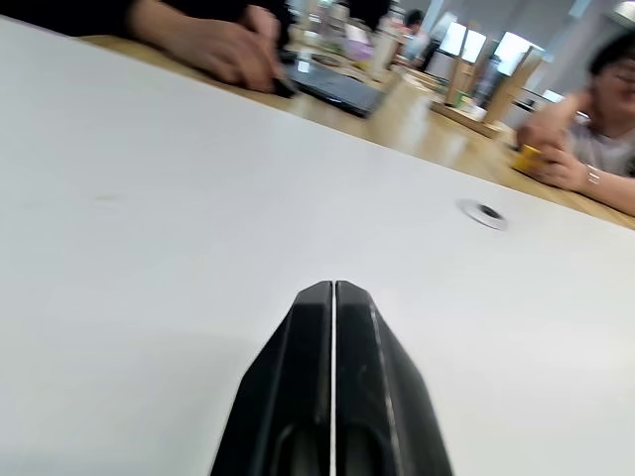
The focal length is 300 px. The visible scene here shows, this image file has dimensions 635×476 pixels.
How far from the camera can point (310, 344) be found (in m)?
0.066

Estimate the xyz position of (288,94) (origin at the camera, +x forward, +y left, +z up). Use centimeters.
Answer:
(43.7, 5.3, 23.7)

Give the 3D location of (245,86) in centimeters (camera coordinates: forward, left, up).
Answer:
(40.9, 10.8, 23.2)

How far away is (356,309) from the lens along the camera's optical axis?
0.073 metres

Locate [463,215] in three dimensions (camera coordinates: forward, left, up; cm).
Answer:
(31.1, -14.4, 4.3)

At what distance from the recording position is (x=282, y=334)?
2.70 inches

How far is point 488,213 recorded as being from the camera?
33.7 cm

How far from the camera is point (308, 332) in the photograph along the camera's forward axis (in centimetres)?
6.8

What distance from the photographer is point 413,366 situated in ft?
0.213

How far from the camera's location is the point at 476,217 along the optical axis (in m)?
0.318

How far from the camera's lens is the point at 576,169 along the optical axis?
0.571 metres

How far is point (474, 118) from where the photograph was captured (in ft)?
2.618
